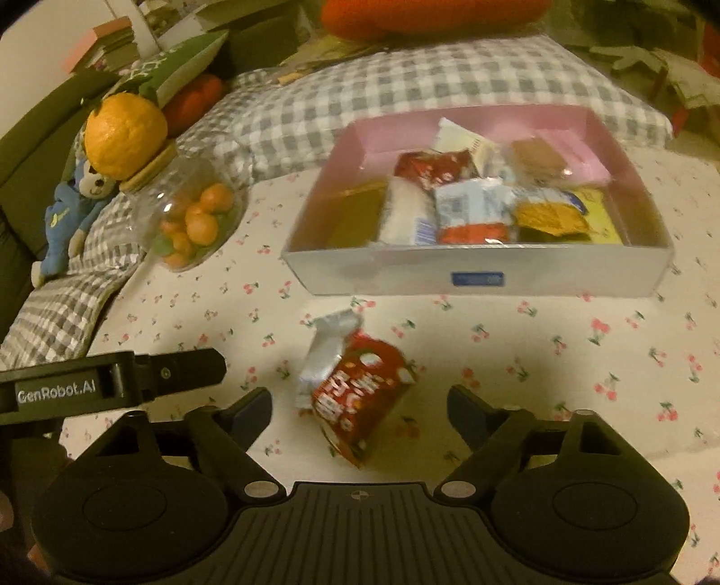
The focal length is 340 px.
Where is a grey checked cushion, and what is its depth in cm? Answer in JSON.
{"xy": [405, 76], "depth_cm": 30.5}
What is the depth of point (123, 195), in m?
0.420
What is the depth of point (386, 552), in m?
0.040
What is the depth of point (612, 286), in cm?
16.1
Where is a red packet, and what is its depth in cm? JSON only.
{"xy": [360, 400], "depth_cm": 16.0}
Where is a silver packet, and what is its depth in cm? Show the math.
Location: (328, 346)
Opposite edges: (294, 397), (346, 309)
Size in the image = √((346 - 294)² + (397 - 309)²) = 102 px
Real size ≈ 6.6 cm
Depth = focal length × real size / size in the image = 340 × 6.6 / 102 = 22.0 cm
